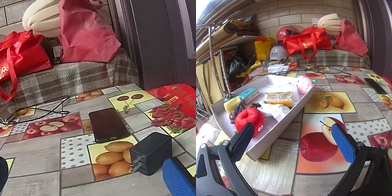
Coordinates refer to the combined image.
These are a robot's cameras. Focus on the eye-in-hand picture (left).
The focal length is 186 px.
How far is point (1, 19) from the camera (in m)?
1.038
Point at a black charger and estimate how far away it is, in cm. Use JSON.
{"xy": [150, 154], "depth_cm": 24.4}
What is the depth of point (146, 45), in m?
0.783
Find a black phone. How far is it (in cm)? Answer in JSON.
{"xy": [108, 124], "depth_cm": 43.6}
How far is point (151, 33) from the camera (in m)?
0.769
